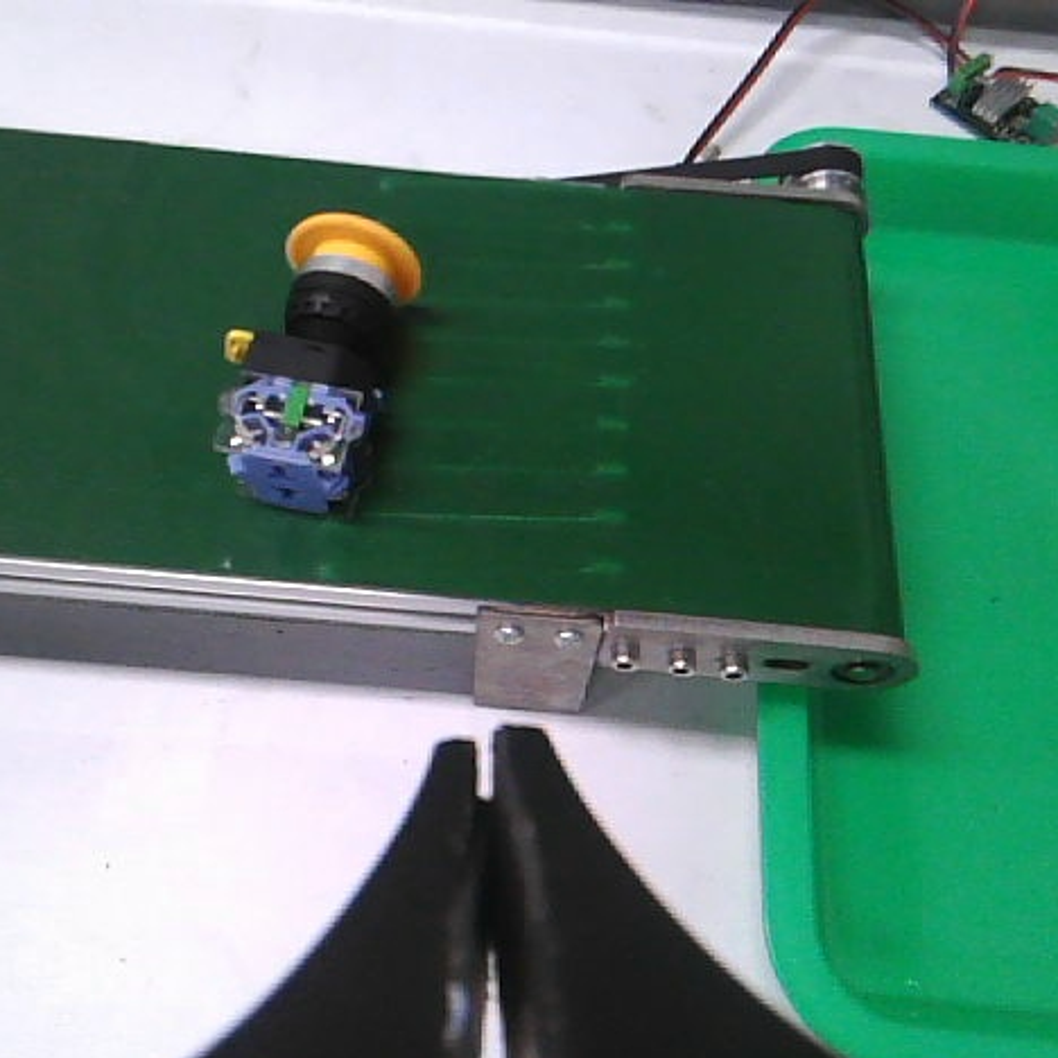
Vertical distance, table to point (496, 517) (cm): 6.7
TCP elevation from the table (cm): 20.9
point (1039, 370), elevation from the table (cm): 0.0
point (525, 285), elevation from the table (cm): 6.9
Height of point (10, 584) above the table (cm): 5.6
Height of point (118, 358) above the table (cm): 7.0
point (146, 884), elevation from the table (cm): 0.0
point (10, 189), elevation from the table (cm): 7.1
